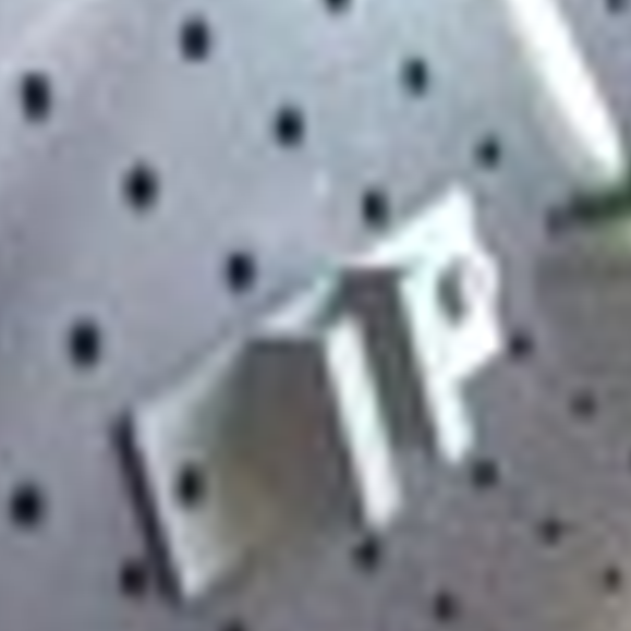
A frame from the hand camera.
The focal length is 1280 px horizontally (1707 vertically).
### Which of point x=479, y=491 and the fixture seen at x=333, y=394 is at the front, depth-wise?
fixture seen at x=333, y=394

### What's the camera depth reading for point x=527, y=357 in inches? Leave out the unit.
11.9

### Does the gap between the lens and point x=345, y=6 exceed 20 in? (yes/no)
no

### What's the length of the vector from point x=491, y=406 to point x=42, y=127 in inches? Leave out the unit.
4.6

### Measured from the camera, is point x=539, y=418 farther than point x=42, y=127? (yes/no)
yes

